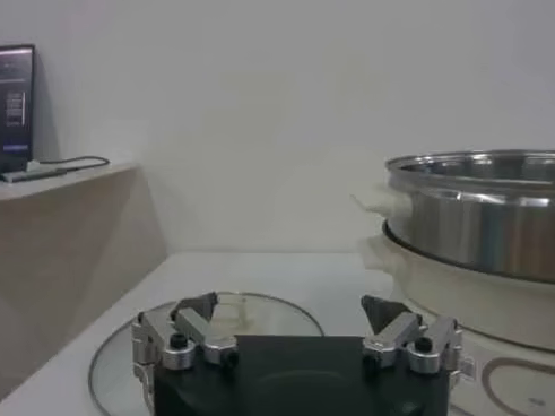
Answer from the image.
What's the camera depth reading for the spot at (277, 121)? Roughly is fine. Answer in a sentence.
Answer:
It's about 760 millimetres away.
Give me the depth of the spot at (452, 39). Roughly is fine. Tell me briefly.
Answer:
Approximately 690 millimetres.
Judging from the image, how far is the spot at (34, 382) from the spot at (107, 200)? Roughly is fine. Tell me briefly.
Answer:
Somewhere around 473 millimetres.
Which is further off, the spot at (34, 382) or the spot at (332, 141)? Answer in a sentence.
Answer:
The spot at (332, 141) is deeper.
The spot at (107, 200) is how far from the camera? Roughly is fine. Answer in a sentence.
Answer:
Its depth is about 842 millimetres.
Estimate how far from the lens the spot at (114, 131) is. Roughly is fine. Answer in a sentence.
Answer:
The camera is 814 millimetres from the spot at (114, 131).
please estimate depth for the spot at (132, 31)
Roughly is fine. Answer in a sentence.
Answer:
Its depth is about 774 millimetres.
